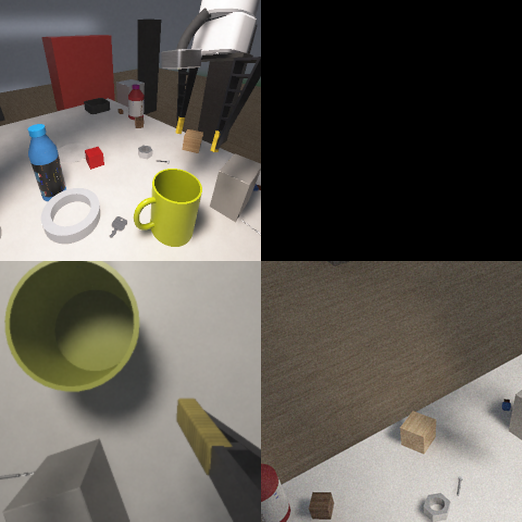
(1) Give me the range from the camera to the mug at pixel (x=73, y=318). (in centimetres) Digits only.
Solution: 27.1
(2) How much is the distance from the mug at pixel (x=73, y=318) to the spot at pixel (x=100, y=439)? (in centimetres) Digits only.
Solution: 11.3
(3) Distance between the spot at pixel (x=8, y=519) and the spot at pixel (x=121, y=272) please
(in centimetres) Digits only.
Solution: 21.0
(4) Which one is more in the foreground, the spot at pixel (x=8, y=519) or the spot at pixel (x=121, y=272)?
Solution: spot at pixel (x=8, y=519)
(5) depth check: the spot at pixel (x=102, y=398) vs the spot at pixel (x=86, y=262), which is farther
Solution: spot at pixel (x=102, y=398)
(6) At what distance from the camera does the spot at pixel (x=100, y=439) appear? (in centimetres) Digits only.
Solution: 29.2
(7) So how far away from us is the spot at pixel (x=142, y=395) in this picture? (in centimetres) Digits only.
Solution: 28.5
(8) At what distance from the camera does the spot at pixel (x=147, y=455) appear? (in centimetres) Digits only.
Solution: 29.3
